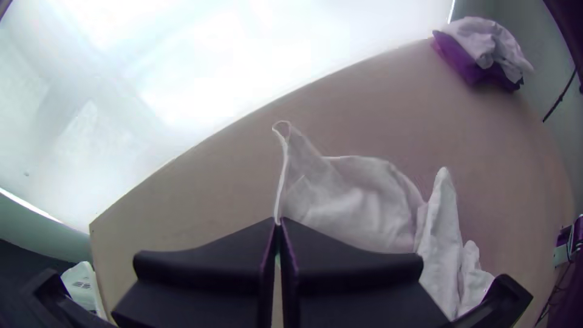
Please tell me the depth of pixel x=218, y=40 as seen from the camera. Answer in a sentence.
Pixel x=218, y=40 sits 41.2 centimeters from the camera.
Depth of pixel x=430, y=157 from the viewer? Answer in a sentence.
The estimated depth of pixel x=430, y=157 from the camera is 25.6 centimeters.
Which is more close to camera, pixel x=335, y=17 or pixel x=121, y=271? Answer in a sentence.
Comparing pixel x=335, y=17 with pixel x=121, y=271, the nearer to the camera is pixel x=121, y=271.
